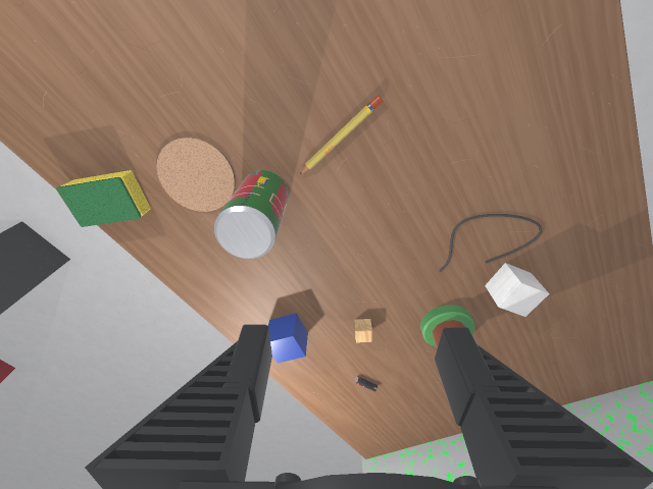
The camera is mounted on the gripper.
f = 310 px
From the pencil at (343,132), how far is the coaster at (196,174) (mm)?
They're about 205 mm apart.

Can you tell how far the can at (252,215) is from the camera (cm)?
Depth: 32.3 cm.

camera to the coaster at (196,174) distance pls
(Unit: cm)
Somewhere near 42.5 cm.

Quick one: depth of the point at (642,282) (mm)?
Close to 505 mm.

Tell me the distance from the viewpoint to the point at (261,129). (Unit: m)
0.396 m, roughly.

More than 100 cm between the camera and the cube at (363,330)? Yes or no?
no

